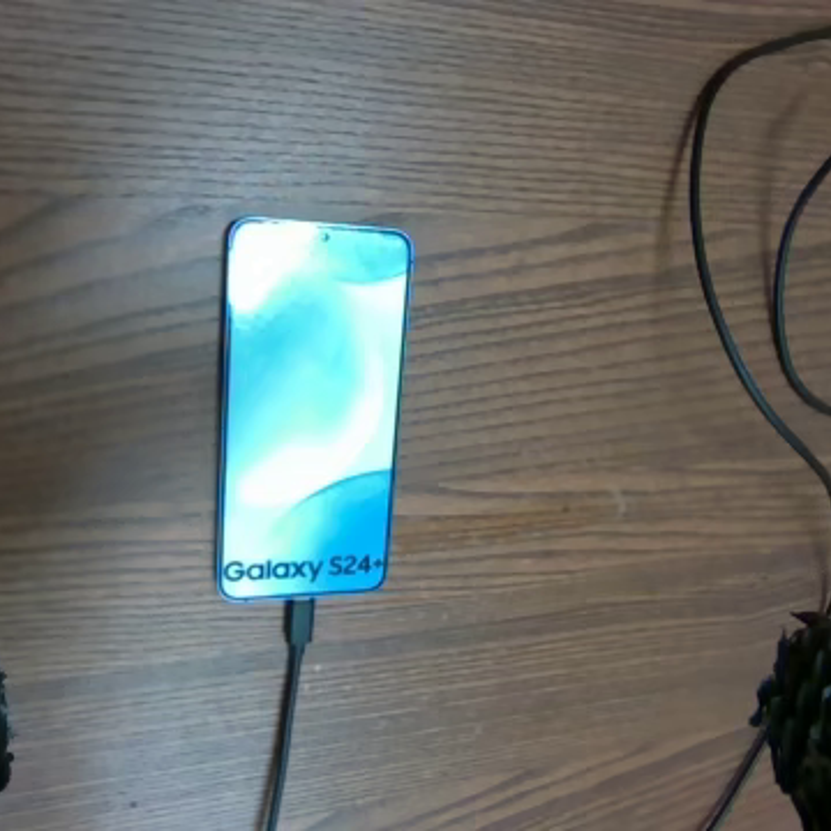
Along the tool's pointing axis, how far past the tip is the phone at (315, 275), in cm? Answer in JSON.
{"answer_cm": 22.2}
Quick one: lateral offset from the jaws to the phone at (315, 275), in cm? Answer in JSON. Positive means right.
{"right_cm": -2.0}
